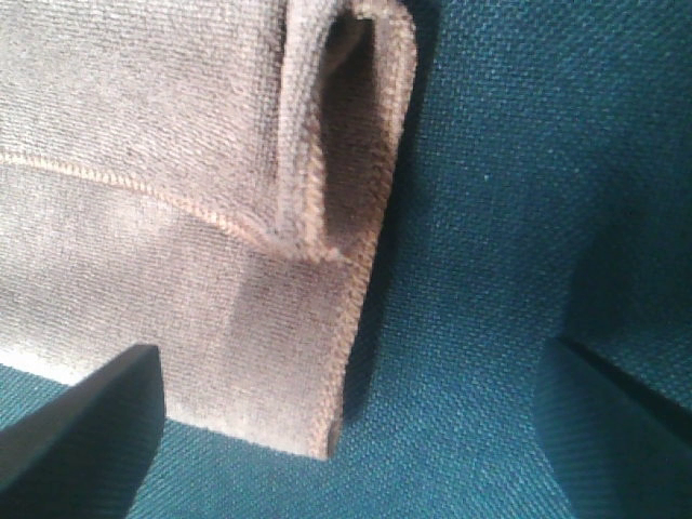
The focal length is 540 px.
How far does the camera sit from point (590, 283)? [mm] It's 107 millimetres away.
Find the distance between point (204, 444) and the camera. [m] The camera is 0.145 metres from point (204, 444).
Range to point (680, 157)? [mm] Looks like 97 millimetres.
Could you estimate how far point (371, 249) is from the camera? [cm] That's 11.3 centimetres.
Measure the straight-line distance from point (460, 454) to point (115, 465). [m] ~0.073 metres
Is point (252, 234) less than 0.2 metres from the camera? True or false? True.
